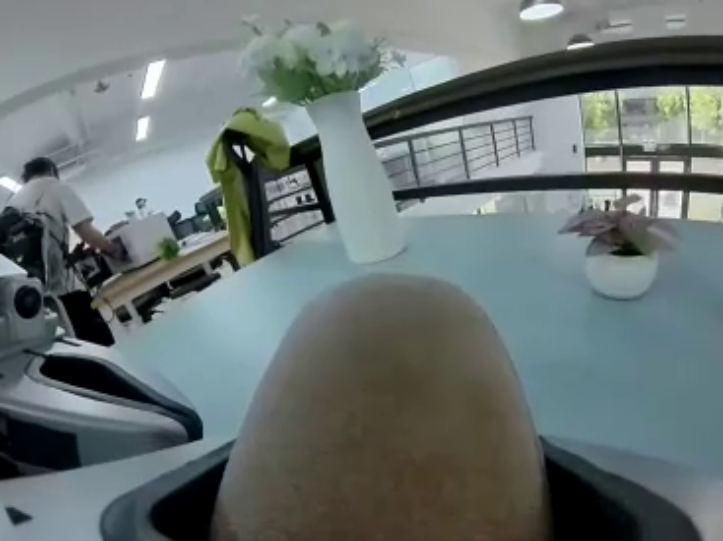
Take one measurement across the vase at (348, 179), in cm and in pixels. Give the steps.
True size ≈ 8.2 cm
Edges: (327, 186), (383, 169)
Size in pixels = √((383 − 327)² + (186 − 169)²) = 59 px
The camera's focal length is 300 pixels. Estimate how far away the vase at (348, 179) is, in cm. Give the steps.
Distance from the camera = focal length × true size / size in pixels = 300 × 8.2 / 59 = 41.7 cm
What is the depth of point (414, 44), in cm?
329.3
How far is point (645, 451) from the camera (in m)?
0.115
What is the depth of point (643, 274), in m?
0.191
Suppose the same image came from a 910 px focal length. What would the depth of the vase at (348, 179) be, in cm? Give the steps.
Distance from the camera = focal length × true size / size in pixels = 910 × 8.2 / 59 = 126.5 cm
